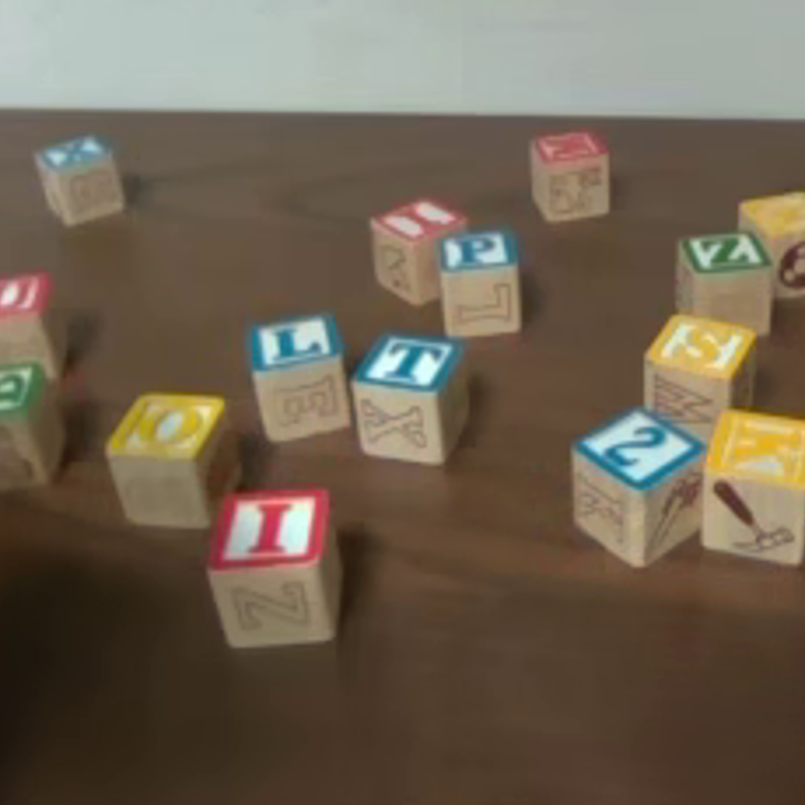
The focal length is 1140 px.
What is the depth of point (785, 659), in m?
0.303
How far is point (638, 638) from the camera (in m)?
0.311
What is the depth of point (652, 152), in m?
0.575
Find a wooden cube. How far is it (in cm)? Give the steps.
Position in the image: (271, 568)
Opposite edges: (274, 491), (274, 645)
Apparent size = 645 - 491 = 154 px
Actual size ≈ 4.2 cm
Depth = focal length · actual size / apparent size = 1140 · 4.2 / 154 = 31.1 cm
